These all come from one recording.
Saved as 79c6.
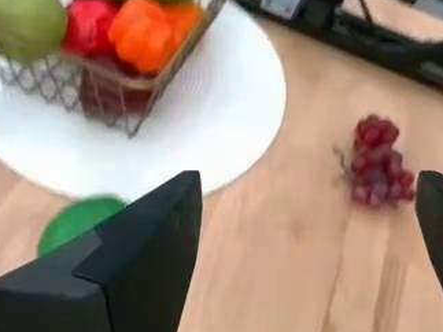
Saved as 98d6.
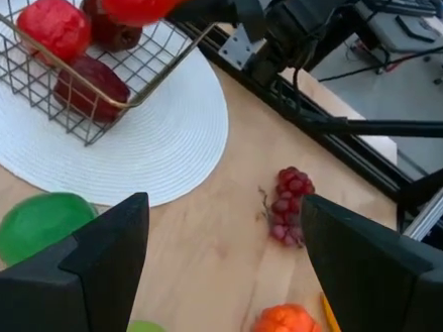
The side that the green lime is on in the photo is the left.
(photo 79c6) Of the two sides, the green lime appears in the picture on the left.
